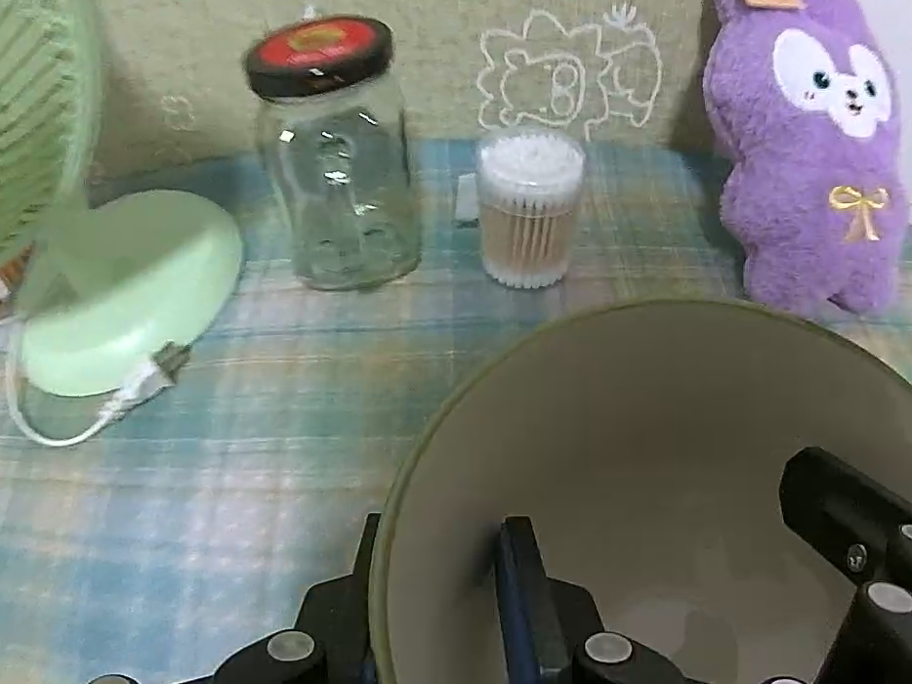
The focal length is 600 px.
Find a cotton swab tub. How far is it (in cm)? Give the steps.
Location: (529, 212)
Endpoints: (478, 209), (578, 209)
Size in the image = 578 - 478 = 100 px
True size ≈ 5.1 cm
Distance from the camera = focal length × true size / size in the image = 600 × 5.1 / 100 = 30.6 cm
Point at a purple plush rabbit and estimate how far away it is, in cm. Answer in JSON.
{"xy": [810, 144], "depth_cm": 26.1}
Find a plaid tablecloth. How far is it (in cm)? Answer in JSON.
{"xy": [205, 476], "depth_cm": 27.2}
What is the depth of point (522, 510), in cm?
12.9
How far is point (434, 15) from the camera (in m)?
0.327
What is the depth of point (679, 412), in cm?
13.5
